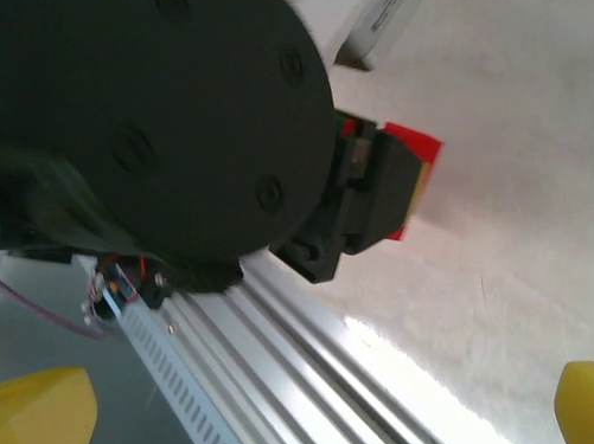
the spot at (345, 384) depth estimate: 331 millimetres
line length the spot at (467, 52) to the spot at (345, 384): 249 millimetres
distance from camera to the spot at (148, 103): 74 millimetres
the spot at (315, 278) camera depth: 187 millimetres
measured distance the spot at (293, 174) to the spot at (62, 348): 588 millimetres
